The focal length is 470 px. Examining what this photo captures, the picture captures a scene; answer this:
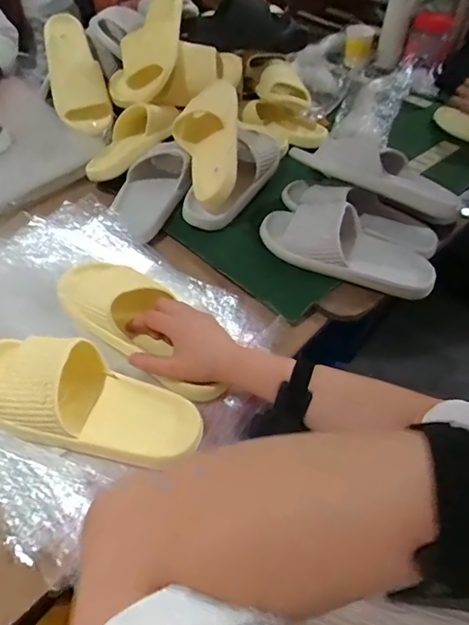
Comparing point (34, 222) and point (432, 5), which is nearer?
point (34, 222)

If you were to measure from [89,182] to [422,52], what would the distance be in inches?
38.29

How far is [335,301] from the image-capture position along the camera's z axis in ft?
2.216

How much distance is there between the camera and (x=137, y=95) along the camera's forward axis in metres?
0.935

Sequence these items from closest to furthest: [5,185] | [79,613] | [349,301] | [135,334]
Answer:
1. [79,613]
2. [135,334]
3. [349,301]
4. [5,185]

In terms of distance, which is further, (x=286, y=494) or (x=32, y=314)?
(x=32, y=314)

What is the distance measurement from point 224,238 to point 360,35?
1.003 metres

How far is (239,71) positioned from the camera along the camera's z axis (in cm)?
102.8

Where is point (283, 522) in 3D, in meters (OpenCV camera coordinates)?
(0.020, 0.086, 0.192)

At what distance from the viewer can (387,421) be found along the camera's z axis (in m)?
0.511

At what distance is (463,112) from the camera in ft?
3.454

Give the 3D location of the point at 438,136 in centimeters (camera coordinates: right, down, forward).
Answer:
(46.2, -39.9, 106.2)

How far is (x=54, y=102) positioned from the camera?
978 millimetres

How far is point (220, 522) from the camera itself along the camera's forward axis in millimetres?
191

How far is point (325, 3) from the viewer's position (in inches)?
63.15

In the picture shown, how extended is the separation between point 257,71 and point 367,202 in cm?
47.0

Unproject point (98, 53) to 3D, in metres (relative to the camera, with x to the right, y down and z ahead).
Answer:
(-0.282, -0.535, 0.967)

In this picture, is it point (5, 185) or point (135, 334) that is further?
point (5, 185)

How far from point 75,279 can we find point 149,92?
51.2cm

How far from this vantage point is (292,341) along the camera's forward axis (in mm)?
638

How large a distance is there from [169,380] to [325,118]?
82.3 centimetres

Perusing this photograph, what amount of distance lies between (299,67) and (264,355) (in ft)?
3.551

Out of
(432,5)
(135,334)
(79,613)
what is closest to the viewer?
(79,613)
